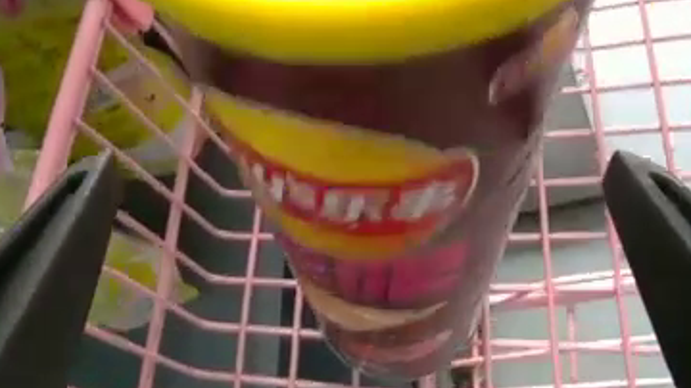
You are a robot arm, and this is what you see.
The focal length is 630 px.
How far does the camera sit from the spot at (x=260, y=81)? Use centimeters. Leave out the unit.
7.7

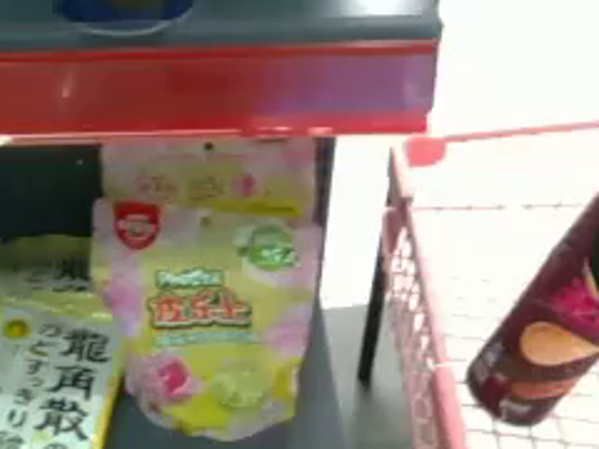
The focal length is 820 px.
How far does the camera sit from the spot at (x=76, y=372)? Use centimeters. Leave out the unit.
67.3

